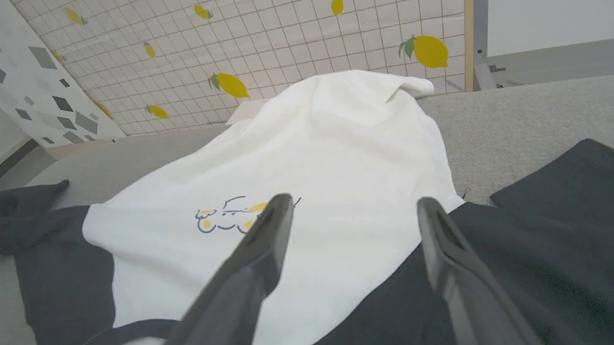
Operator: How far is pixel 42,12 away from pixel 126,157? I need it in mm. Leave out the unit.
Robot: 882
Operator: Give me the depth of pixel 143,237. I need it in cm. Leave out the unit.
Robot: 28.7
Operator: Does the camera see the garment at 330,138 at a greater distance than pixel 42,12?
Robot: No
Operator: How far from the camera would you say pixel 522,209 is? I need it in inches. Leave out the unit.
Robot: 7.4
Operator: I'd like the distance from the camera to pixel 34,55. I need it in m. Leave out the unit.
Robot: 1.132
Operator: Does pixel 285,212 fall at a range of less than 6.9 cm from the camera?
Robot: No
